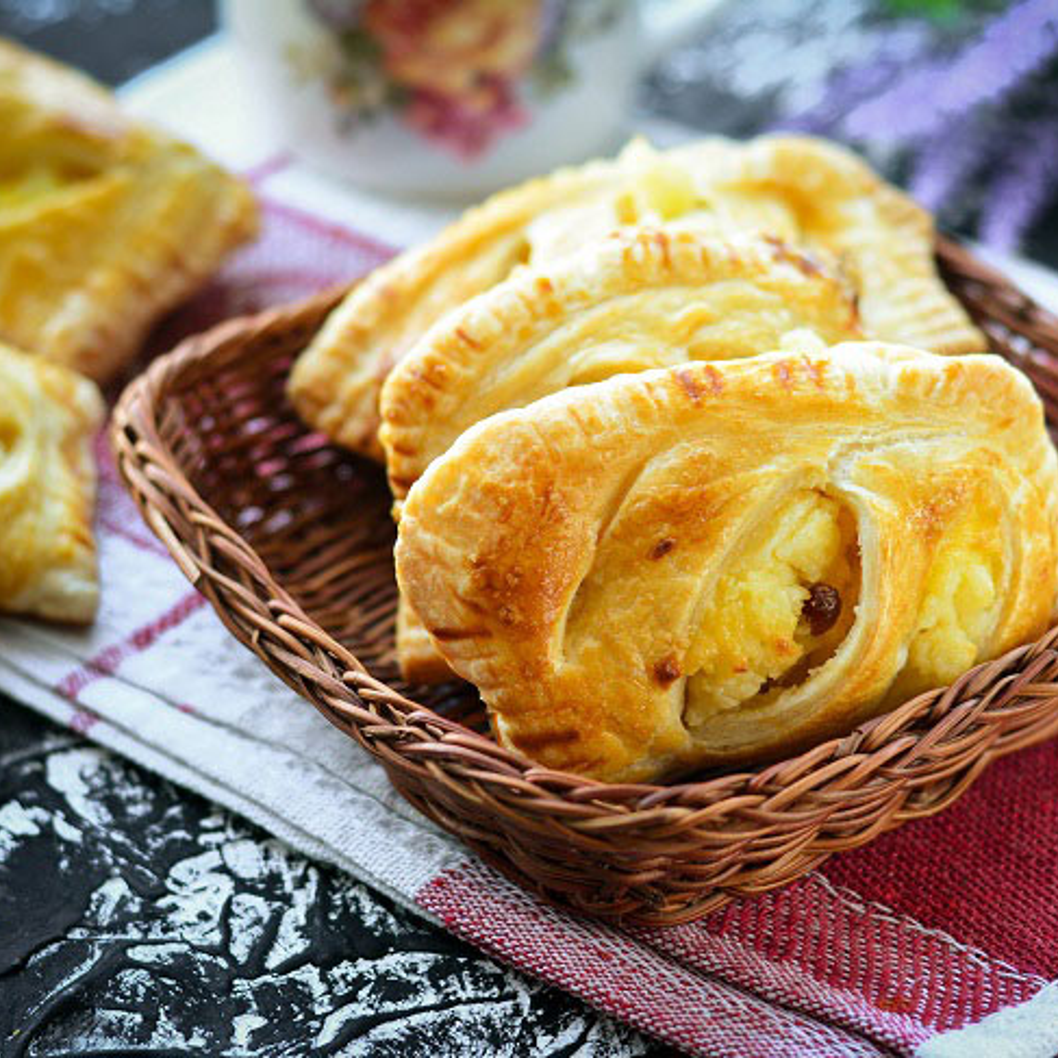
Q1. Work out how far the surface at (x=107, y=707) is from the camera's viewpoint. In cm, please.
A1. roughly 47.7 centimeters

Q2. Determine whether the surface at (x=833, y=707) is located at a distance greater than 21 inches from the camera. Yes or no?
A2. no

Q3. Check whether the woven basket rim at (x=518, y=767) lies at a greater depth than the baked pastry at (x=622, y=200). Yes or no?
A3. no

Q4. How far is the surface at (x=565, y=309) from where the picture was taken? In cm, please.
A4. roughly 44.9 centimeters

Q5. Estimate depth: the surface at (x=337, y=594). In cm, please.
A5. roughly 50.1 centimeters

